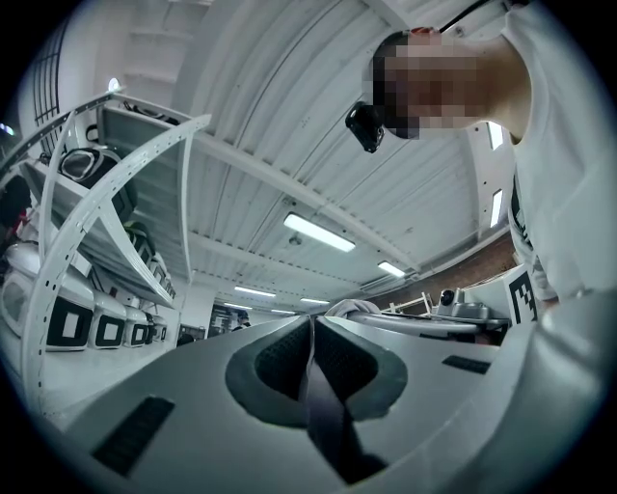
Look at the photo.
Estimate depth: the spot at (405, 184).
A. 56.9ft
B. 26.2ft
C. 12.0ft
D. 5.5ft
D. 5.5ft
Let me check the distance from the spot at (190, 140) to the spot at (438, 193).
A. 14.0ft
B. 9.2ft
B. 9.2ft
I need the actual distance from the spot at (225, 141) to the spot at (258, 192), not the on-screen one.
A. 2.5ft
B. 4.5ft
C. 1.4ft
A. 2.5ft
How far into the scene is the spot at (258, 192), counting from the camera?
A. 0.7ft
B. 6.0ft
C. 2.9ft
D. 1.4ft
B. 6.0ft
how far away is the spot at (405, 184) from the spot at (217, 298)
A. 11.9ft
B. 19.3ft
B. 19.3ft
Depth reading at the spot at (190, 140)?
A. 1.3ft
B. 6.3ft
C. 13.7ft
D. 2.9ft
A. 1.3ft
